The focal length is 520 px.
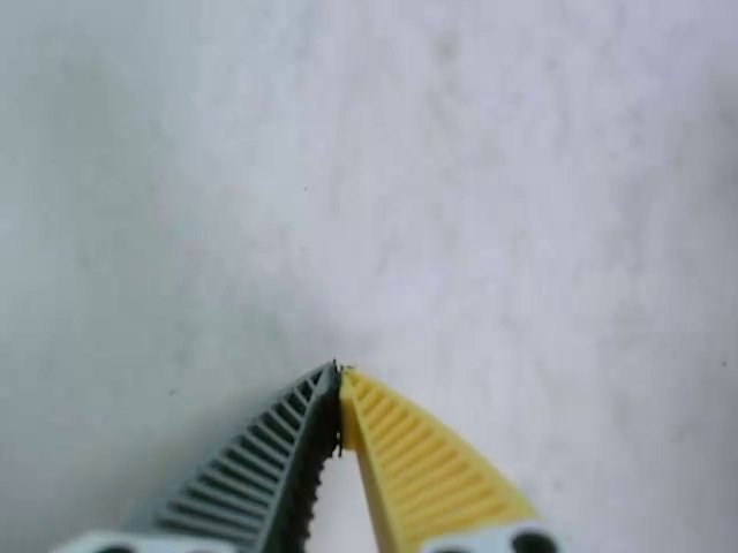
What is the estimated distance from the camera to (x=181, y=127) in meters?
0.163

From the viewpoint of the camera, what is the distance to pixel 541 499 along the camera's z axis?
0.456 ft

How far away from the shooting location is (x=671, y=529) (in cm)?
13.7

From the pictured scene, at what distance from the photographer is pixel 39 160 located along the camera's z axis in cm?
16.1

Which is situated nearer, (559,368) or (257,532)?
(257,532)

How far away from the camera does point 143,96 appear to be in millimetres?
165

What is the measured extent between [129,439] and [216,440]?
0.079 ft

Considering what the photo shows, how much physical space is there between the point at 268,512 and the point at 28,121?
0.149m

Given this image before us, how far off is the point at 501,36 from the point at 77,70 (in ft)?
0.447

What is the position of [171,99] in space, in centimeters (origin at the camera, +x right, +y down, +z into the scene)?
(-6.3, -5.6, 16.5)

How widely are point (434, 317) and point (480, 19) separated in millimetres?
99

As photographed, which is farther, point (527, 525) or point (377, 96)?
point (377, 96)

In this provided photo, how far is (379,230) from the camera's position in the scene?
0.155 metres

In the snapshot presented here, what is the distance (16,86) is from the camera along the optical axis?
0.546ft

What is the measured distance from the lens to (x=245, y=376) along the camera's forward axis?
0.146 metres

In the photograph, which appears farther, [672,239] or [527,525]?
[672,239]

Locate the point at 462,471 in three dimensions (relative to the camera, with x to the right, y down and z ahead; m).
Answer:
(0.016, 0.035, 0.093)

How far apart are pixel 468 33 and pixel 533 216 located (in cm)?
6.4

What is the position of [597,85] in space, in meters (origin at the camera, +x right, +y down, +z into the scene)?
(0.071, -0.060, 0.164)

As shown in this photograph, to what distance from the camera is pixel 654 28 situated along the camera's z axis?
16.8 centimetres

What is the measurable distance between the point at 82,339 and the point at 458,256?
111 millimetres
